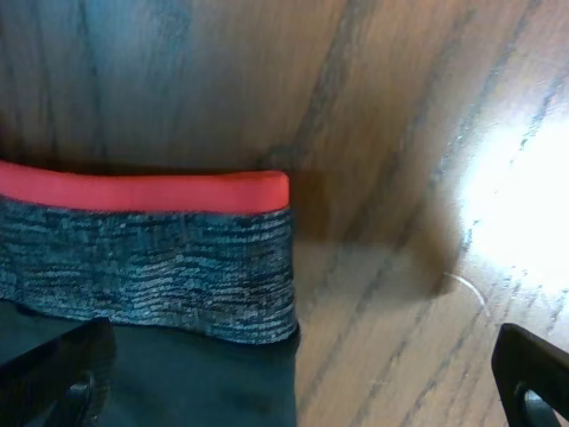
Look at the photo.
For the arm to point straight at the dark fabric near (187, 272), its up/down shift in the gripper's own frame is 0.015 m up.
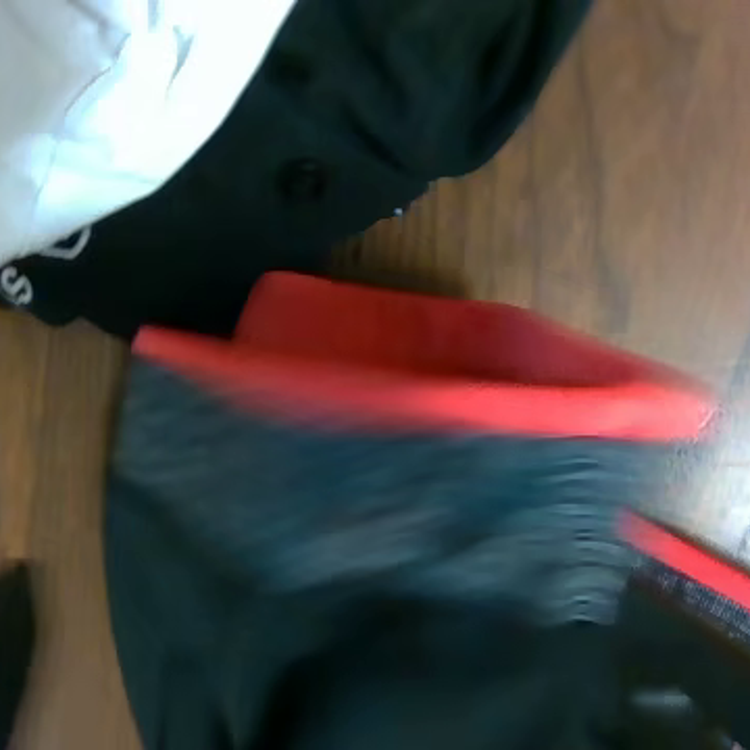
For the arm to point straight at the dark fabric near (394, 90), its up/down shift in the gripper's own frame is 0.066 m up.
